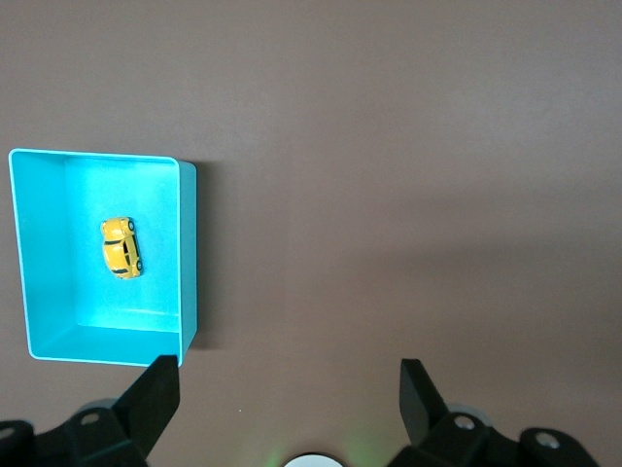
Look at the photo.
length (the yellow beetle car): 10 cm
3D dist the yellow beetle car at pixel <121, 257> to the teal bin at pixel <89, 315>: 15 cm
